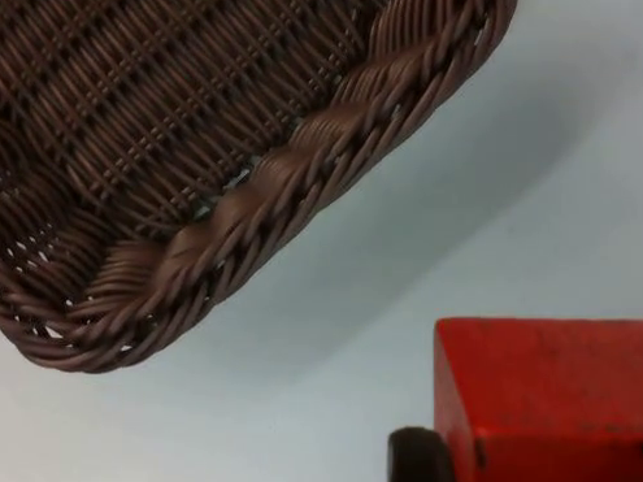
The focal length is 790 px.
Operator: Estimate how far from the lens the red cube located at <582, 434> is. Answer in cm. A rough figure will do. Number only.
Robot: 9
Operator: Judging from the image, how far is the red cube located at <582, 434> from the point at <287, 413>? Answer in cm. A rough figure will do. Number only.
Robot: 22
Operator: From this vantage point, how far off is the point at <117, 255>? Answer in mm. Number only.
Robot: 268
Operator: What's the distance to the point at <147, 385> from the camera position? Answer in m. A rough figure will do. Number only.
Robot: 0.29
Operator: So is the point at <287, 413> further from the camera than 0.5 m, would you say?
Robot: Nope.
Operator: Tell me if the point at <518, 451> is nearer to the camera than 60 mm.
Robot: Nope.
